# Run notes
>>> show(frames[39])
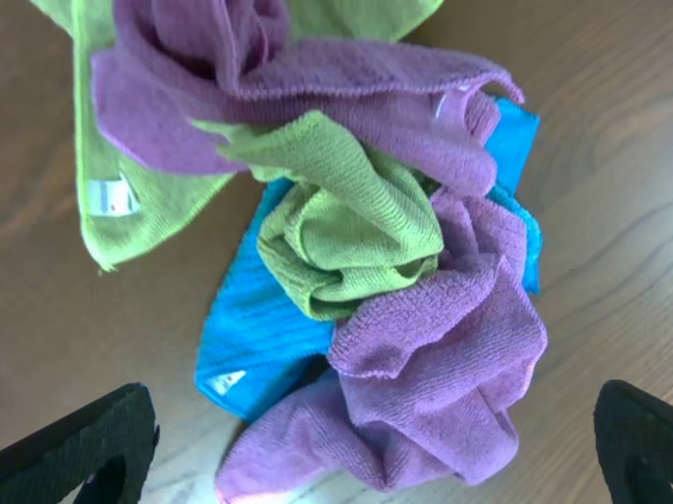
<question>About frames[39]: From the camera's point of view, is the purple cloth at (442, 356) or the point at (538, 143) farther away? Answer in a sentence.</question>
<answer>Comparing the point at (538, 143) with the purple cloth at (442, 356), the object at greater depth is the point at (538, 143).</answer>
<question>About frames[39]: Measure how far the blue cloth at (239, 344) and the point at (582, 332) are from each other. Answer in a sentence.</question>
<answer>The blue cloth at (239, 344) and the point at (582, 332) are 24 cm apart.</answer>
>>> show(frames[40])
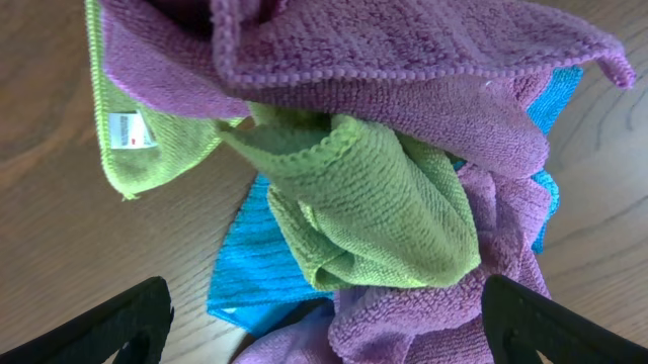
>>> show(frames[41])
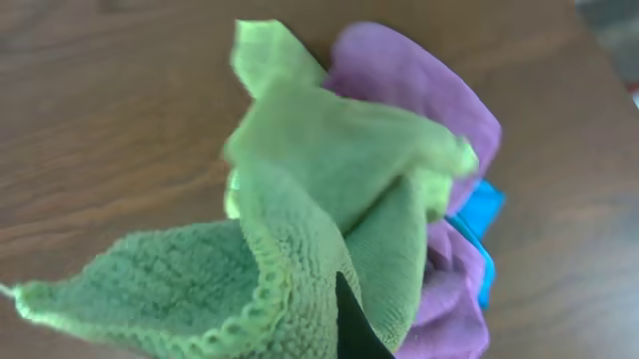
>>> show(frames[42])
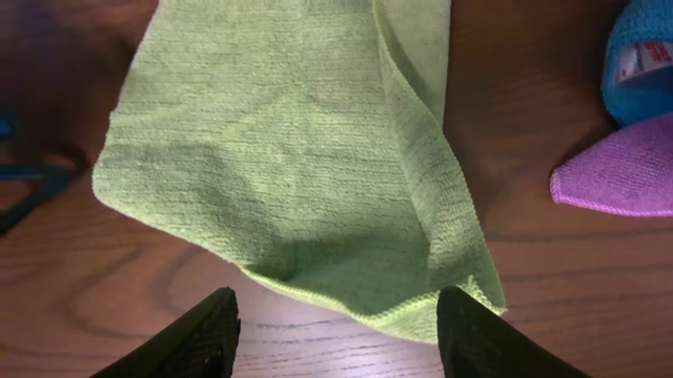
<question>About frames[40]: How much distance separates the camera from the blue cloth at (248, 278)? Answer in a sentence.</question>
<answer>The distance from the camera to the blue cloth at (248, 278) is 20 cm.</answer>
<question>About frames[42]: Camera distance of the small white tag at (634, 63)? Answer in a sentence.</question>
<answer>Seen from the camera, the small white tag at (634, 63) lies at a depth of 19 cm.</answer>
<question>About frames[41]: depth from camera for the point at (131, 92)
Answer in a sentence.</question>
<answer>The camera sees the point at (131, 92) at a depth of 37 cm.</answer>
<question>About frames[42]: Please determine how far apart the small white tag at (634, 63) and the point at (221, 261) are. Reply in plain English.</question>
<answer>Straight-line distance, the small white tag at (634, 63) to the point at (221, 261): 29 cm.</answer>
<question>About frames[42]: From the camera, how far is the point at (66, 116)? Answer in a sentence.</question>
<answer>The point at (66, 116) appears at a camera distance of 28 cm.</answer>
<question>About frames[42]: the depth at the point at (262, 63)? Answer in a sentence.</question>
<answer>The camera is separated from the point at (262, 63) by 24 cm.</answer>
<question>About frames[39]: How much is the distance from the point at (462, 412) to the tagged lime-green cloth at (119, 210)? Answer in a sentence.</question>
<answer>Measured in 3D, the distance from the point at (462, 412) to the tagged lime-green cloth at (119, 210) is 22 cm.</answer>
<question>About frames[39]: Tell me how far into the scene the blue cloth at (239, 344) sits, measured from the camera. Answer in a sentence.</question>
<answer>Relative to the camera, the blue cloth at (239, 344) sits at a depth of 27 cm.</answer>
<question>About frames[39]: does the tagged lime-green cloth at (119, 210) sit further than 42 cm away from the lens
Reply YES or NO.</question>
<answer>NO</answer>
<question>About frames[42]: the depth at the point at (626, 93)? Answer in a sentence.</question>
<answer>From the look of it, the point at (626, 93) is 19 cm from the camera.</answer>
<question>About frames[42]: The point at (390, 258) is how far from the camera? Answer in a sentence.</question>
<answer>From where the picture was taken, the point at (390, 258) is about 21 cm away.</answer>
